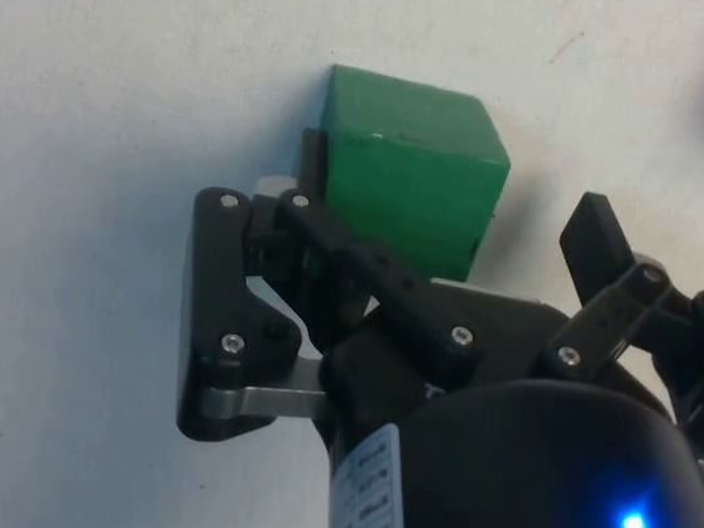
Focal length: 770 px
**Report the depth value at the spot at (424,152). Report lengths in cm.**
20.8

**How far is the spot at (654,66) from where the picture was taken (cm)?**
25.5

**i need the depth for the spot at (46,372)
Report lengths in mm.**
312

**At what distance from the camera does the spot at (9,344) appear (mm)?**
303

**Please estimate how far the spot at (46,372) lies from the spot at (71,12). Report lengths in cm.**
14.8

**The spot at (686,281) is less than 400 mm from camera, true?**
Yes

